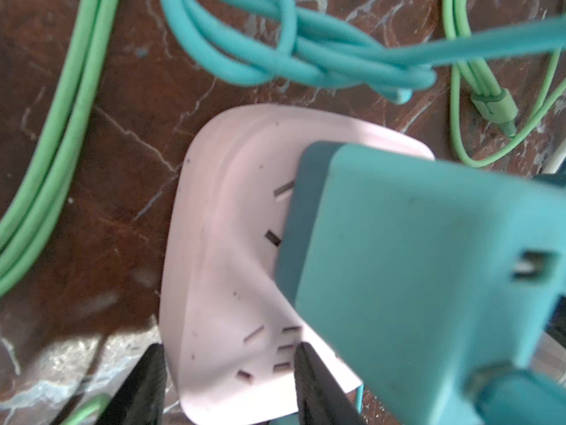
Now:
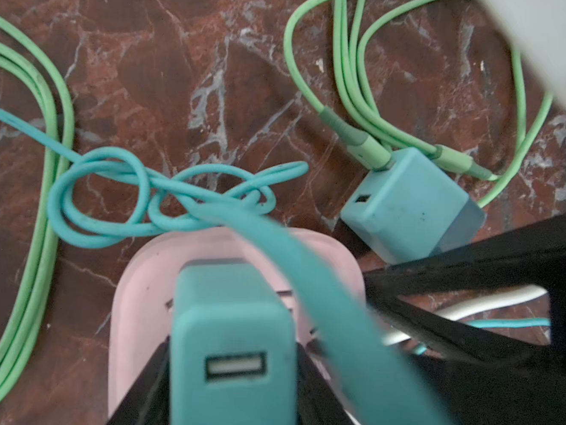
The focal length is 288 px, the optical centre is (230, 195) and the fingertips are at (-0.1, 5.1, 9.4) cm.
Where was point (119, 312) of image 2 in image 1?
[215, 192]
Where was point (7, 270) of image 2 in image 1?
[8, 106]
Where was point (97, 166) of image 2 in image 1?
out of view
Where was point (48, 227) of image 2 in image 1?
[94, 49]
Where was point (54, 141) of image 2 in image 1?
out of view
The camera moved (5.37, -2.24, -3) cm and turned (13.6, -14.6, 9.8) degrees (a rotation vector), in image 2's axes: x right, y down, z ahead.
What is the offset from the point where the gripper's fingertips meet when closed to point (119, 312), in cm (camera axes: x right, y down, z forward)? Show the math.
Same point in image 1: (215, 192)
Lens distortion: small
Without the rotation = (215, 192) rotated by (-13.6, 14.6, -9.8) degrees = (296, 258)
Disparity in x = 296 − 119 = 177 px
Pixels from centre = 296 − 230 = 66 px
Depth = (focal length × move right − pixels from centre × move ahead) ÷ disparity = (288 × 5.37 − 66 × (-3)) ÷ 177 = (1546.56 − (-198)) ÷ 177 = 1744.56 ÷ 177 = 9.9 cm
Right of the camera ≈ -3.8 cm
Down from the camera ≈ 3.8 cm
From the fingertips = (right, down, depth) − fingertips = (-3.8, 3.8, 9.9) − (-0.1, 5.1, 9.4) = (-3.7, -1.3, 0.5) cm
Is that point where the fingertips would close? maybe
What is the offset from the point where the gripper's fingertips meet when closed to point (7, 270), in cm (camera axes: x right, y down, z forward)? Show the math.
Same point in image 1: (8, 106)
Lens distortion: small
Without the rotation = (8, 106) rotated by (-13.6, 14.6, -9.8) degrees = (107, 211)
Disparity in x = 107 − 7 = 100 px
Pixels from centre = 107 − 230 = -123 px
Depth = (focal length × move right − pixels from centre × move ahead) ÷ disparity = (288 × 5.37 − (-123) × (-3)) ÷ 100 = (1546.56 − 369) ÷ 100 = 1177.56 ÷ 100 = 11.8 cm
Right of the camera ≈ -9.2 cm
Down from the camera ≈ 2.9 cm
From the fingertips = (right, down, depth) − fingertips = (-9.2, 2.9, 11.8) − (-0.1, 5.1, 9.4) = (-9.1, -2.2, 2.4) cm
Is that point where the fingertips would close? no
